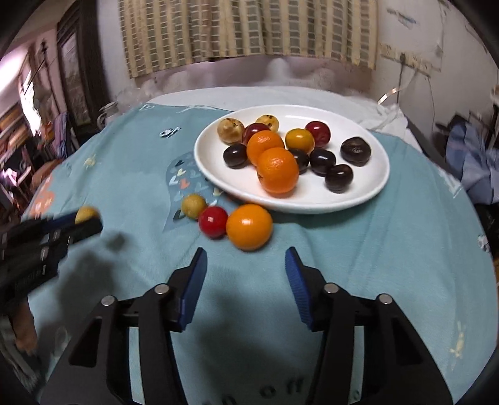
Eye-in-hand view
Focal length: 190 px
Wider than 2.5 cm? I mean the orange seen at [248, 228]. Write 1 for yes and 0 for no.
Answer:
1
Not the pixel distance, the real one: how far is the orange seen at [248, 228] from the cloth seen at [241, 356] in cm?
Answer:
9.9
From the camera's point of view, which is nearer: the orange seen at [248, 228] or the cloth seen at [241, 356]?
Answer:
cloth
